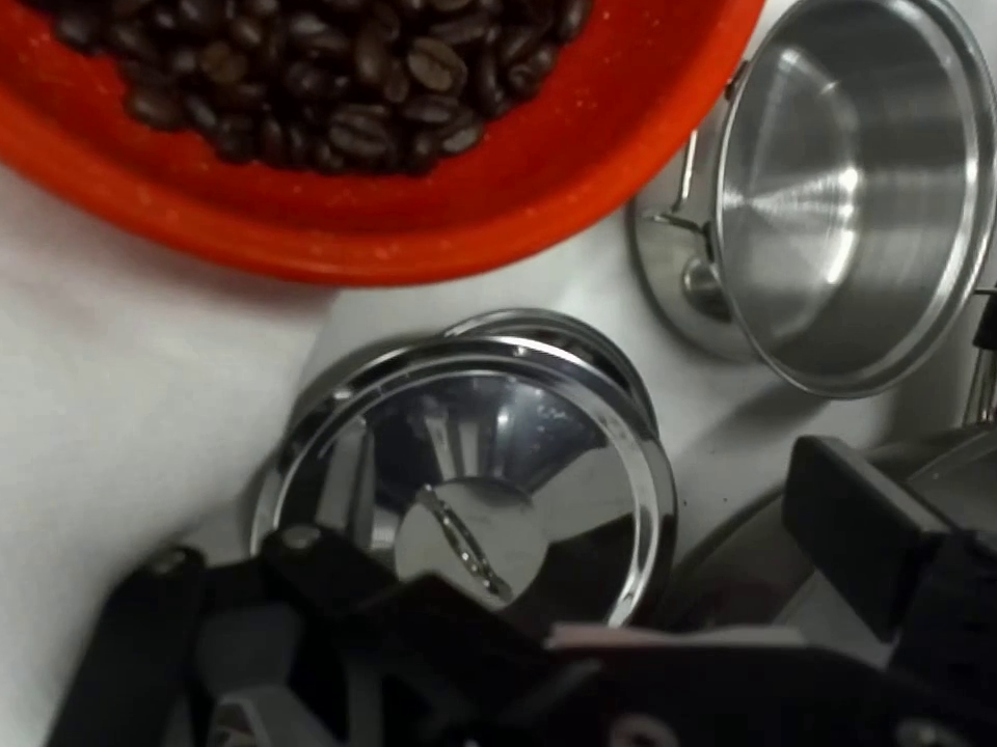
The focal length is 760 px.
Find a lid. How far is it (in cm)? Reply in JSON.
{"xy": [476, 458], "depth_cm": 17.6}
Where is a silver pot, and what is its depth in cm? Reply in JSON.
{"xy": [827, 288], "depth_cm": 22.6}
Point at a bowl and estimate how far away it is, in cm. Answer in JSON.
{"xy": [295, 226], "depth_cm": 11.3}
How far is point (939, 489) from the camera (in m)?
0.241
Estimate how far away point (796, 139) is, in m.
0.216
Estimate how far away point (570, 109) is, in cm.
15.3
